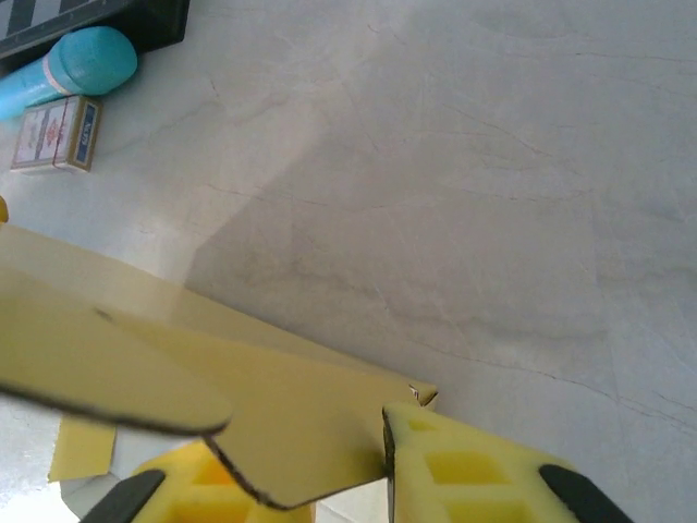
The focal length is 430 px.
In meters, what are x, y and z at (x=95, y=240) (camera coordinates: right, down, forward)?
(-0.194, -0.018, 0.332)

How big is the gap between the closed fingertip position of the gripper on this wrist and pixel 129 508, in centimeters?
4.7

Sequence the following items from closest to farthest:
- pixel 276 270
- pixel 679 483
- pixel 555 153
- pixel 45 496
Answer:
pixel 679 483, pixel 555 153, pixel 276 270, pixel 45 496

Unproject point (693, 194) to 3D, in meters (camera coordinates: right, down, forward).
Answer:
(0.135, -0.027, 0.164)

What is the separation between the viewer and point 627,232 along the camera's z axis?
172mm

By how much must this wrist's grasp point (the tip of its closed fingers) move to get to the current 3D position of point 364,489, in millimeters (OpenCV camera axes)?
(8, 72, 108)

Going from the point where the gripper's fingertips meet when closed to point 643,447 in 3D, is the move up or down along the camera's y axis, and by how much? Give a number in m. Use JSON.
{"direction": "down", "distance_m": 0.033}

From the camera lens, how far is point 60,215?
1.183 feet

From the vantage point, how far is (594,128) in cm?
18.4

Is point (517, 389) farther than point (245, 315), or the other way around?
point (245, 315)

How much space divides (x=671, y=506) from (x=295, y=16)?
313 millimetres

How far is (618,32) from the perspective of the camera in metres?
0.186

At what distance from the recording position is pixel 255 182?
0.267 meters

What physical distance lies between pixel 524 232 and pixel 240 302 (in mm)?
161

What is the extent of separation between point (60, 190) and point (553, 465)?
0.421m

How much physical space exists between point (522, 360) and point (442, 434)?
4.81 inches

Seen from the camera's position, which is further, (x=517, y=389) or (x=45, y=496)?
(x=45, y=496)

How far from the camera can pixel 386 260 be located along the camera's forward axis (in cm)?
21.7

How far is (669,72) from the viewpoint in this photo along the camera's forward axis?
17.5 centimetres

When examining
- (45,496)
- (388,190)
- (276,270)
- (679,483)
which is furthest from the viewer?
(45,496)

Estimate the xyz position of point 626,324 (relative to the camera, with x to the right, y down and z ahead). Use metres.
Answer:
(0.111, 0.024, 0.166)

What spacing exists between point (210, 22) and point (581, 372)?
1.077 ft

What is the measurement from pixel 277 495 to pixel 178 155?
0.953ft

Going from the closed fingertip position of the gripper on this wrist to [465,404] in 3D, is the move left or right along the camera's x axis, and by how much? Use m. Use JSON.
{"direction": "right", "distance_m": 0.052}

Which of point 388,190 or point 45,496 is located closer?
point 388,190

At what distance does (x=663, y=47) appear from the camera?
0.582 feet

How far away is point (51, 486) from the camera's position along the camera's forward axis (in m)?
0.304
